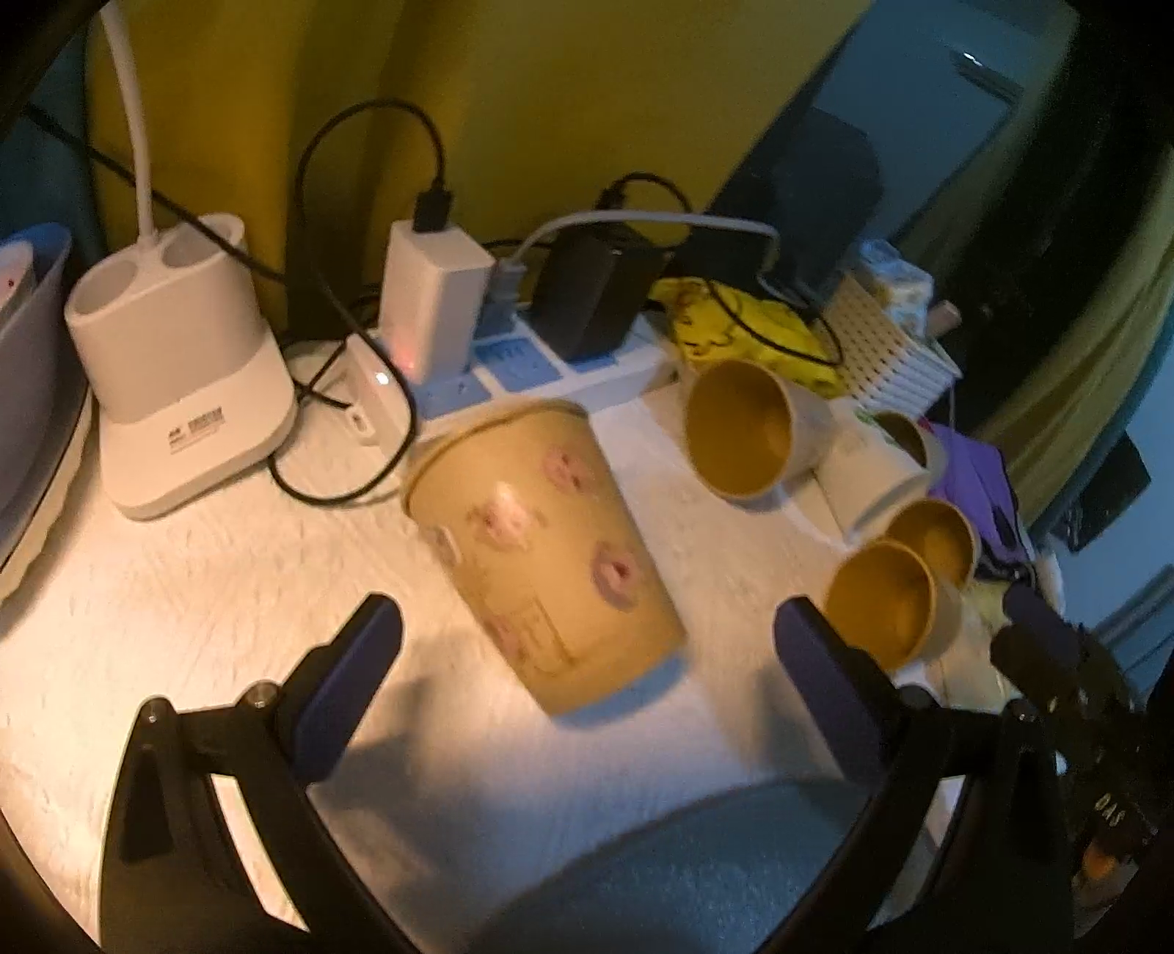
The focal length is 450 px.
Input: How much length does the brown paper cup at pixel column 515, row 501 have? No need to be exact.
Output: 83 millimeters
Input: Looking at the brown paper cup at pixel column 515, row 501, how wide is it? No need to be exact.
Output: 56 millimeters
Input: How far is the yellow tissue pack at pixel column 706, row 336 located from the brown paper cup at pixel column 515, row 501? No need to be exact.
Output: 183 millimeters
